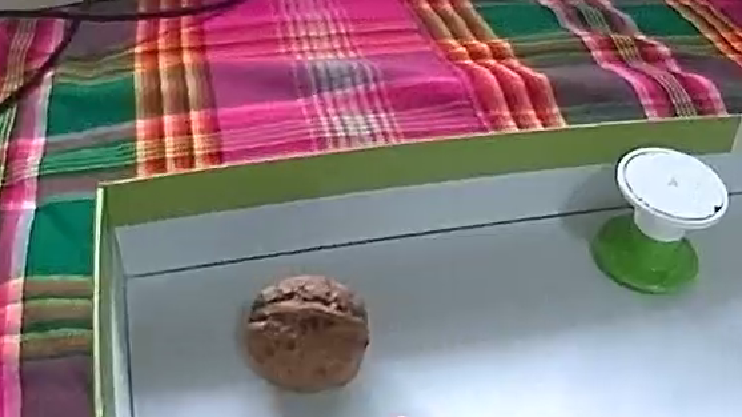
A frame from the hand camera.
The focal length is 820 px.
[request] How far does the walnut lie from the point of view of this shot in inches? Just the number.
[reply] 7.6
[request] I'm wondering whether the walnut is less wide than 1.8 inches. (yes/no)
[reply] yes
